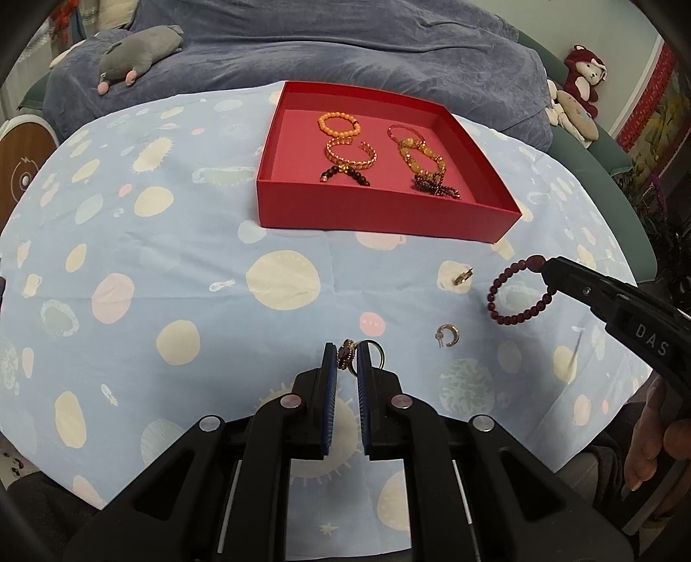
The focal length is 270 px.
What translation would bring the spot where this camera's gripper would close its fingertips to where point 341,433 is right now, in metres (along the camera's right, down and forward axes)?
(-0.002, 0.059, 0.014)

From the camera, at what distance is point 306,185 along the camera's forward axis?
174 mm

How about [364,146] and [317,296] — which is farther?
[364,146]

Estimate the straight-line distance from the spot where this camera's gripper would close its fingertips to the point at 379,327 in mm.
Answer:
60

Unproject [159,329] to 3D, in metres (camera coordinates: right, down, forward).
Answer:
(-0.132, 0.034, 0.152)

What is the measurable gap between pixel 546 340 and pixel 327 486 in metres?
0.234

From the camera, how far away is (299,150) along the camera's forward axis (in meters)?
0.270

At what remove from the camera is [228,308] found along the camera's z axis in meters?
0.171

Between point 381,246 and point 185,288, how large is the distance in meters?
0.161

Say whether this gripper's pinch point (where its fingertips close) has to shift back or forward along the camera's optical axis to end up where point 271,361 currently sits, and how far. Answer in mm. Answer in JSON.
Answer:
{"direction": "forward", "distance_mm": 29}

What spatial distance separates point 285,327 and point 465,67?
1.326 metres

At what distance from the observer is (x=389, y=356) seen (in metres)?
0.176

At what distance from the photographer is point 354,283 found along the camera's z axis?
7.83 inches

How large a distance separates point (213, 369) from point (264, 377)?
0.112 ft

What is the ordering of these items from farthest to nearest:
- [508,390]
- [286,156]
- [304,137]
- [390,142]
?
1. [390,142]
2. [304,137]
3. [286,156]
4. [508,390]

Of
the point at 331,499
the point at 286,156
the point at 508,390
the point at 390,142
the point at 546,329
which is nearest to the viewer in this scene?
the point at 331,499

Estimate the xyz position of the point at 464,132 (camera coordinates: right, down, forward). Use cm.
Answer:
(15.7, -19.7, 28.9)

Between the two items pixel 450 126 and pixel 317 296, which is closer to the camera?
pixel 317 296

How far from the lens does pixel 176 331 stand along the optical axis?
0.155 m

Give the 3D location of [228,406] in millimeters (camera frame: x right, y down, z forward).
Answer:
(-73, 77, 140)

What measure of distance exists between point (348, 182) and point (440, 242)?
10.8cm

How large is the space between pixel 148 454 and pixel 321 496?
0.380 ft

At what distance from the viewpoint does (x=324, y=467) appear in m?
0.131

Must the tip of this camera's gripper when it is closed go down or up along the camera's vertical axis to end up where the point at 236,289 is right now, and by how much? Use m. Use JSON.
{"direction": "up", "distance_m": 0.029}

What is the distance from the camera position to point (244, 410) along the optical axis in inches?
5.54

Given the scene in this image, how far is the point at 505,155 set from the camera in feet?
1.291

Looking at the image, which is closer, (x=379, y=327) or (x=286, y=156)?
(x=379, y=327)
